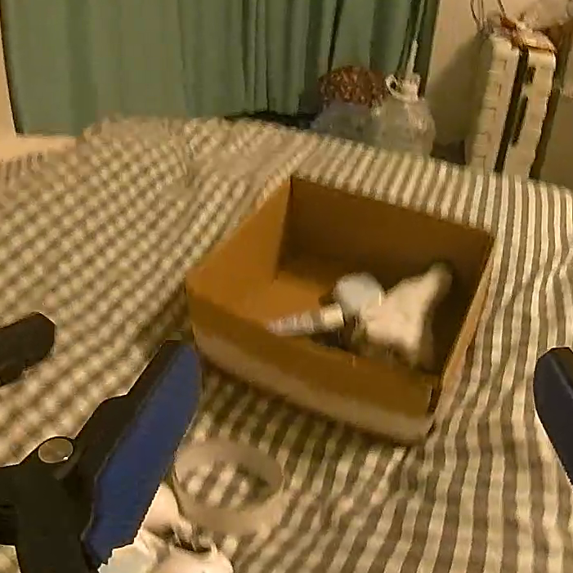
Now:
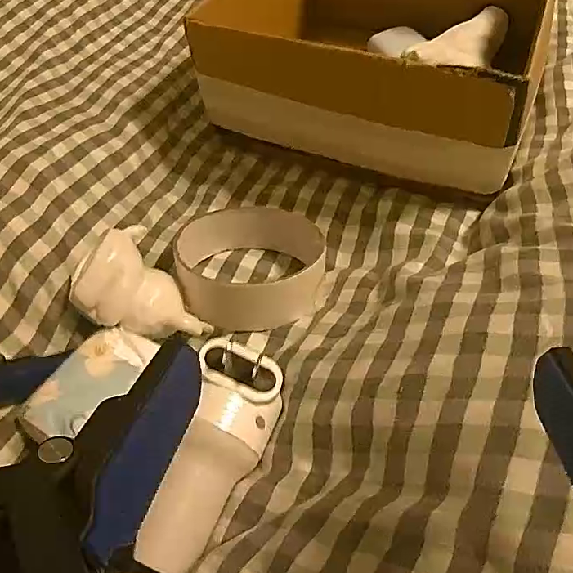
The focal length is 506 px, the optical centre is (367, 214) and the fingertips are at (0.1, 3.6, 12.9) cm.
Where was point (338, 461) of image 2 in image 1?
out of view
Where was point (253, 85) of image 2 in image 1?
[235, 345]
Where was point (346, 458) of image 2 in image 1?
out of view
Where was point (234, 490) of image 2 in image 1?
out of view
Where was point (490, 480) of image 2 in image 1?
out of view
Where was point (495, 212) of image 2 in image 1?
[414, 458]
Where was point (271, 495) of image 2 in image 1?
out of view
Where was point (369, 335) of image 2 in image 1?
[309, 555]
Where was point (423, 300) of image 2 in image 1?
[348, 537]
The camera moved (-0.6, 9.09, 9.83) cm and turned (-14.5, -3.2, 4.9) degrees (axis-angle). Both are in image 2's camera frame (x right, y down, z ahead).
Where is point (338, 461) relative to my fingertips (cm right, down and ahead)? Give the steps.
Same point in image 1: out of view, so can't triangulate
Estimated depth ≈ 16.5 cm
Right of the camera ≈ -1.0 cm
Down from the camera ≈ 8.8 cm
Offset = (right, down, depth) − fingertips = (-1.0, 8.8, 16.5) − (0.1, 3.6, 12.9) = (-1.1, 5.2, 3.6) cm
Would closing now pinch that exact spot? no
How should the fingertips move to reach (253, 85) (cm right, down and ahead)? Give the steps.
Same point in image 1: (235, 345)
Lens distortion: too large to triangulate
Estimated depth ≈ 29.8 cm
Right of the camera ≈ -7.0 cm
Down from the camera ≈ -7.9 cm
Offset = (right, down, depth) − fingertips = (-7.0, -7.9, 29.8) − (0.1, 3.6, 12.9) = (-7.1, -11.5, 16.9) cm
Would closing now pinch that exact spot? no
